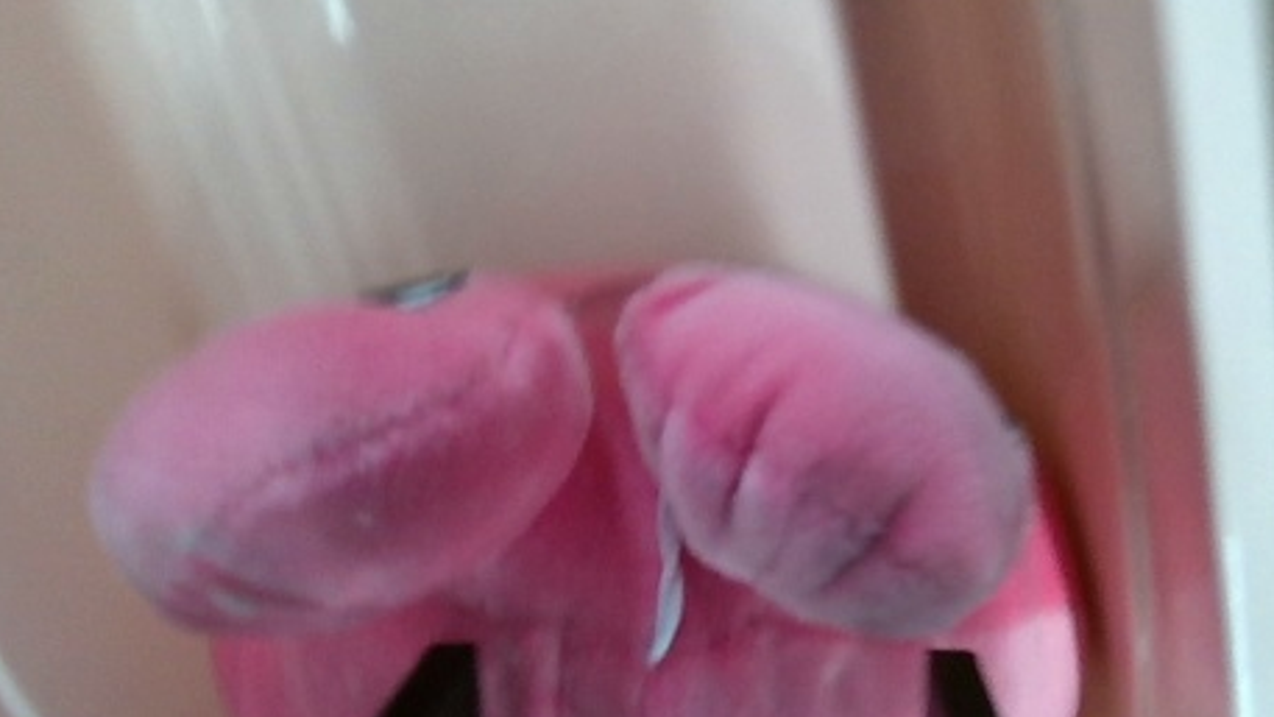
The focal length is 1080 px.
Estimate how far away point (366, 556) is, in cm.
14.6
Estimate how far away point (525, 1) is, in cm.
25.7
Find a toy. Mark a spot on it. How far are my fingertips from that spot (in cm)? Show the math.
Where the fingertips would meet: pixel (711, 701), depth ≈ 16.4 cm
Toy: pixel (703, 497), depth ≈ 15.6 cm
Forward = object depth − fingertip depth = 15.6 − 16.4 = -0.8 cm
Right of the fingertips ≈ 0.0 cm
Down from the fingertips ≈ -3.2 cm
Total distance = √(forward² + right² + down²) = √((-0.8)² + 0.0² + (-3.2)²) = 3.3 cm
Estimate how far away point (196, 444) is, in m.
0.143
